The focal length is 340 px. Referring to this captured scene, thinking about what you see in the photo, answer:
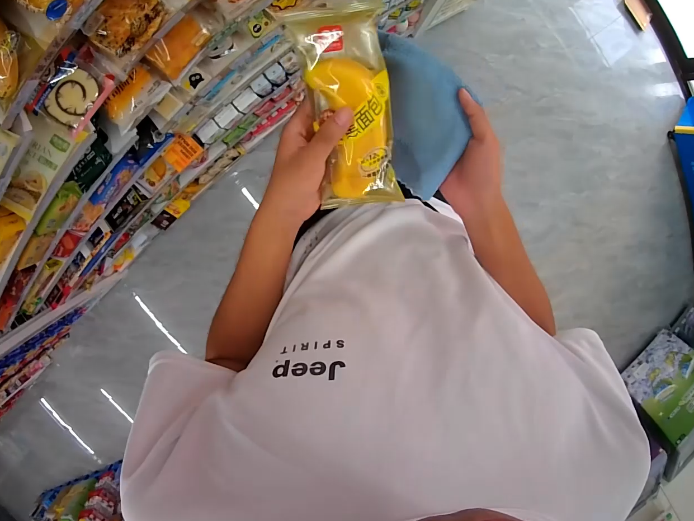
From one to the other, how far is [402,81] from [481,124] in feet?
0.312

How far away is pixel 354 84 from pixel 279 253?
18.8cm

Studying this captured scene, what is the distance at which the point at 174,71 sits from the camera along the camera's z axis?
464 mm

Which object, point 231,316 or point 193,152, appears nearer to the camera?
point 231,316

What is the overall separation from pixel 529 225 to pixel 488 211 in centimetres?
138.7

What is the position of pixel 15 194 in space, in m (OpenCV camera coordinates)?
(-0.585, -0.122, 0.391)

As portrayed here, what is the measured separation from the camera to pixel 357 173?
317 mm

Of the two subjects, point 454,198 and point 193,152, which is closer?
point 454,198

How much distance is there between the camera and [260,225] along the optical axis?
1.124 feet

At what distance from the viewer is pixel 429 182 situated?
1.241 feet

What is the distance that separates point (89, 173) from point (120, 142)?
10.1cm

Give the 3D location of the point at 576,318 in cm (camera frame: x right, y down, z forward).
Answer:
(122.8, 29.4, 150.0)

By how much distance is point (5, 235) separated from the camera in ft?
1.344

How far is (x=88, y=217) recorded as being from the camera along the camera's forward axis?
2.397 ft

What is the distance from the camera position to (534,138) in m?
1.325

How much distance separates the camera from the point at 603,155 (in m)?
1.333

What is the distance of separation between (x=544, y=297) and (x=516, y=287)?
0.056m

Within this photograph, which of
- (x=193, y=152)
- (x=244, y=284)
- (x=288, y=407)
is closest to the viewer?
(x=288, y=407)

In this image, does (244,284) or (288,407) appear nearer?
(288,407)

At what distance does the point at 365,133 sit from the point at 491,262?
0.212 m

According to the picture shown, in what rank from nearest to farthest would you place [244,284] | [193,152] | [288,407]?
[288,407], [244,284], [193,152]

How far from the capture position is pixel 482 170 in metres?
0.336

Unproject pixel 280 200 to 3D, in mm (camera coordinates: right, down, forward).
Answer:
(-63, -58, 324)
